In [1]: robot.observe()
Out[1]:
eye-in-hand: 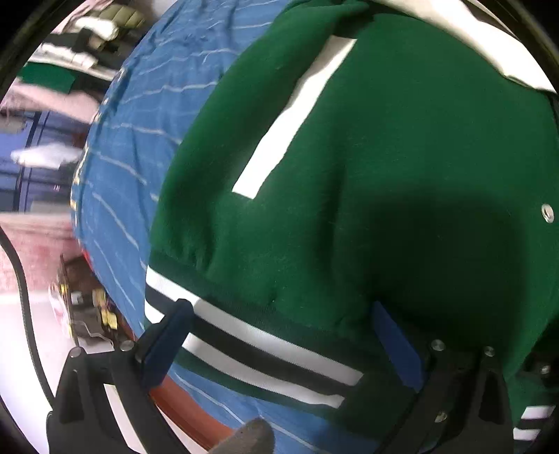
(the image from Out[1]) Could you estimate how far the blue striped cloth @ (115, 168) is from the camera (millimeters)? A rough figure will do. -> Roughly 207 mm.
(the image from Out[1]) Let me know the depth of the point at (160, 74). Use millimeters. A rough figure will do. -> Roughly 191 mm.
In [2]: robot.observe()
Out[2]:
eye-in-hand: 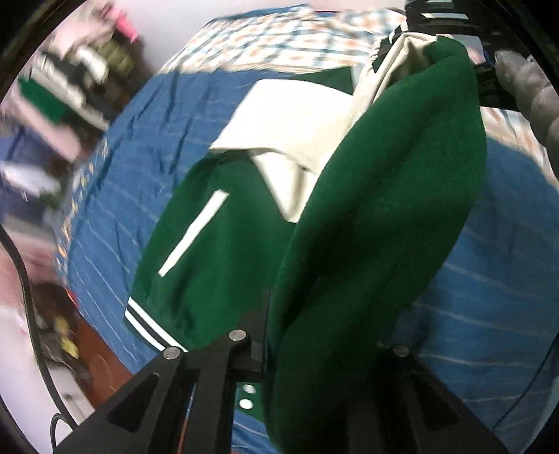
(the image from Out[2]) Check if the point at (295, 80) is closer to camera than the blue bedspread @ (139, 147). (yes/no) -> Yes.
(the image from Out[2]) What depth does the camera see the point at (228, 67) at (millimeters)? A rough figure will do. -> Roughly 476 mm.
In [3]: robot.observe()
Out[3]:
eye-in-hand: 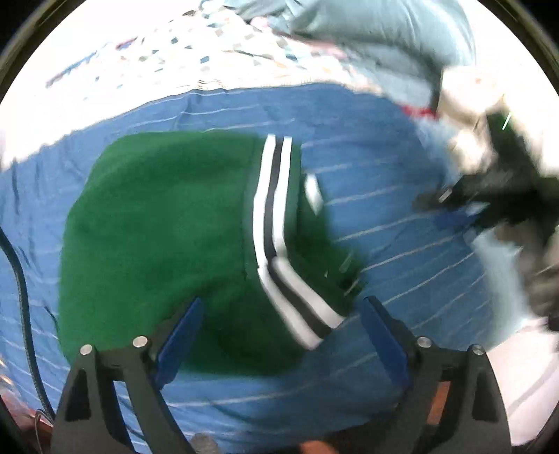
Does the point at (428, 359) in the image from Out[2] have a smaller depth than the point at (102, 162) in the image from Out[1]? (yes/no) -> Yes.
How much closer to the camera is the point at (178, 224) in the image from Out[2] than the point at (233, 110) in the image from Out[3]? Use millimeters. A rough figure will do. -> 62 mm.
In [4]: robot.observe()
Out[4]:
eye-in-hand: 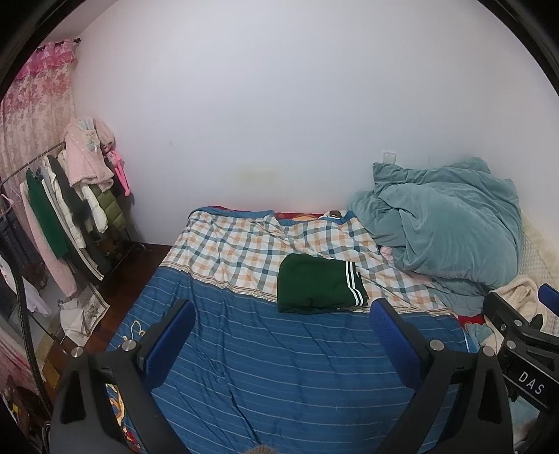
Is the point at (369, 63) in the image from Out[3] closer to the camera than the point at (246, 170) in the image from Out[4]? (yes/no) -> Yes.
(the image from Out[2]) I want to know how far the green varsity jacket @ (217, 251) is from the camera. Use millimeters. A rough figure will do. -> Roughly 287 mm.
